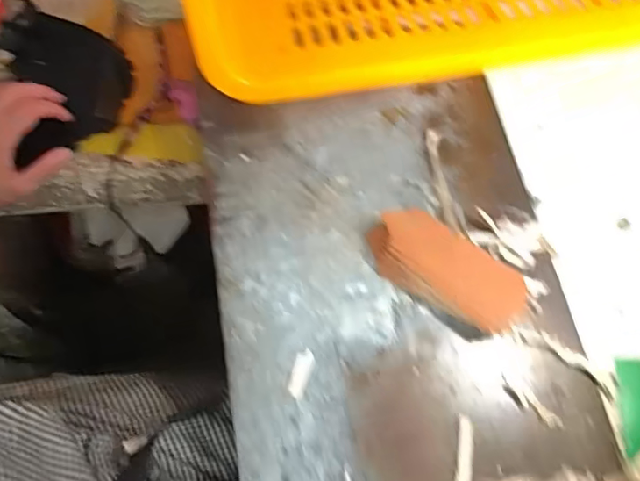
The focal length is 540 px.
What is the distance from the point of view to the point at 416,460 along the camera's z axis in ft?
1.183

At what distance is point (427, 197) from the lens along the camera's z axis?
16.97 inches

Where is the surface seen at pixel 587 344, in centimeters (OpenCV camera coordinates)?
(19.3, 7.5, 38.5)

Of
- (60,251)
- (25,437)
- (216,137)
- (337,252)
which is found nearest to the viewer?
(25,437)

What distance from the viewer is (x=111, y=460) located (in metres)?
0.375

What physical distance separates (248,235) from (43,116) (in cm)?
23.9

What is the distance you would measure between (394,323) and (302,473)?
12.0cm

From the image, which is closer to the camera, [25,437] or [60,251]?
[25,437]

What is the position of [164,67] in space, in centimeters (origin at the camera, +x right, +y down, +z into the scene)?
(-16.0, -17.8, 55.1)

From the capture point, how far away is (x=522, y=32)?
45.6cm

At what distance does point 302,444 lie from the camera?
36.2 cm

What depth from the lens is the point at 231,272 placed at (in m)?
0.410

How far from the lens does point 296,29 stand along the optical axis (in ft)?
1.559

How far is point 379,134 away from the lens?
17.65 inches

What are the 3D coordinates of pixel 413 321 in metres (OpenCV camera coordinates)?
(0.068, 0.059, 0.392)

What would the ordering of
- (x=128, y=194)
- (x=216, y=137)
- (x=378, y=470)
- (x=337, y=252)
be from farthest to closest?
(x=128, y=194), (x=216, y=137), (x=337, y=252), (x=378, y=470)

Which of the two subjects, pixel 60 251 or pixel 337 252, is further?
pixel 60 251

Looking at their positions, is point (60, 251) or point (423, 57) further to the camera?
point (60, 251)

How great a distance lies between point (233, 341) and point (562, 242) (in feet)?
0.865

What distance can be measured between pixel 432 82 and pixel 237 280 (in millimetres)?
236

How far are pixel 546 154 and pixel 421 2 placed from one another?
0.185 meters

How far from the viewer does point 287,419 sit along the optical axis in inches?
14.44

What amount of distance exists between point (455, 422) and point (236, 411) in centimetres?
15.1
